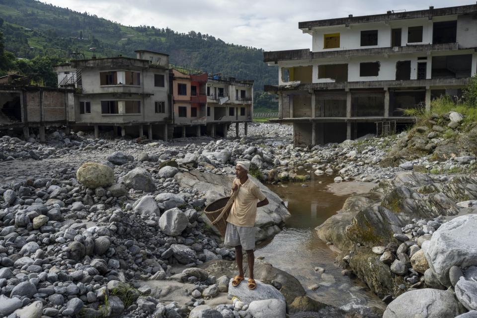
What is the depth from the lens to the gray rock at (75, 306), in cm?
646.9
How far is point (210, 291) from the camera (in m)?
7.812
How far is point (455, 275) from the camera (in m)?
7.090
